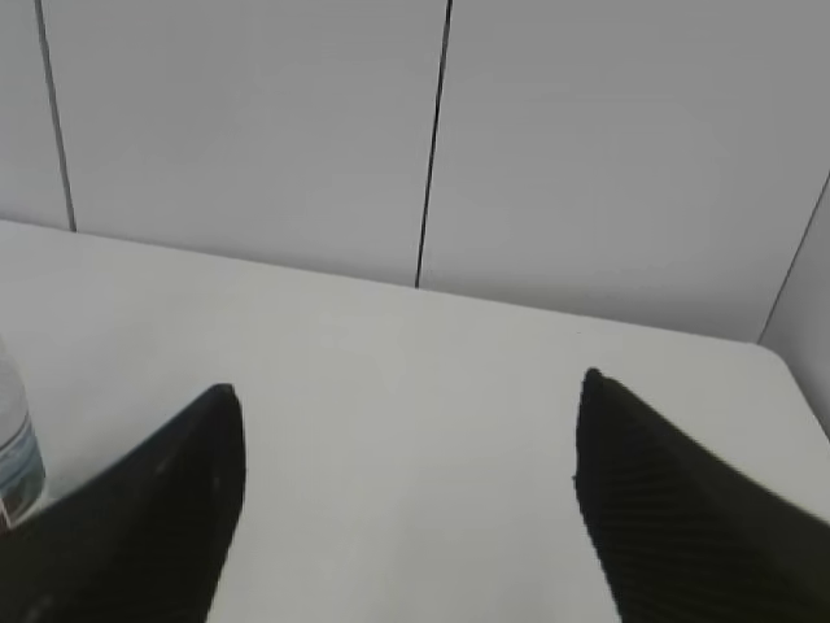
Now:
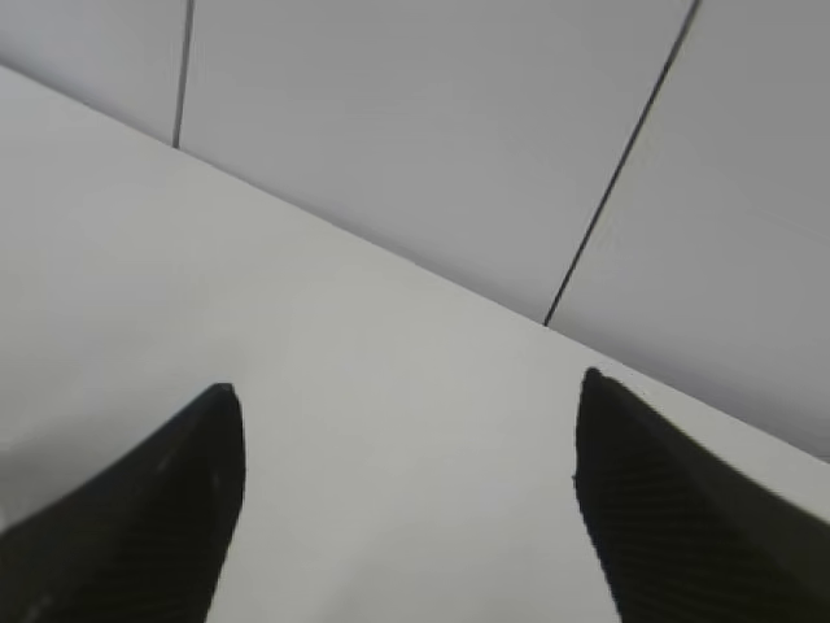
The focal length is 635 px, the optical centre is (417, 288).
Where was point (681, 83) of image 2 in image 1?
[451, 85]
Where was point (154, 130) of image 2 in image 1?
[51, 221]
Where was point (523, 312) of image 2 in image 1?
[401, 282]
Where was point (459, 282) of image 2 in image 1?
[344, 271]
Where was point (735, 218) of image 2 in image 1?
[520, 169]
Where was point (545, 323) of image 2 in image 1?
[418, 285]
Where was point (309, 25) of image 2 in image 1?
[159, 106]
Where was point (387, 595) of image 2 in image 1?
[338, 493]
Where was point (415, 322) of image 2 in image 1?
[316, 313]
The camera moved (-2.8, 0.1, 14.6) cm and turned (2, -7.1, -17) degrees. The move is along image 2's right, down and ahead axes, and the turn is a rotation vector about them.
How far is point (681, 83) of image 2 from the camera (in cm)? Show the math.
Same point in image 1: (451, 85)
Lens distortion: small
Without the rotation = (451, 85) rotated by (-2, 7.1, 17) degrees = (585, 136)
Shift in x = 585 - 681 = -96 px
Pixels from centre = 585 - 417 = 168 px
Depth = (focal length × move right - pixels from centre × move ahead) / shift = (635 × (-2.8) - 168 × 14.6) / (-96) = (-1778 - 2452.8) / (-96) = -4230.8 / (-96) = 44.1 cm
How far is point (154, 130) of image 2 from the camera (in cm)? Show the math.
Same point in image 1: (51, 221)
Lens distortion: small
Without the rotation = (51, 221) rotated by (-2, 7.1, 17) degrees = (179, 160)
Shift in y = 160 - 130 = 30 px
Pixels from centre = 160 - 288 = -128 px
Depth = (focal length × move down - pixels from centre × move ahead) / shift = (635 × 0.1 - (-128) × 14.6) / 30 = (63.5 - (-1868.8)) / 30 = 1932.3 / 30 = 64.4 cm
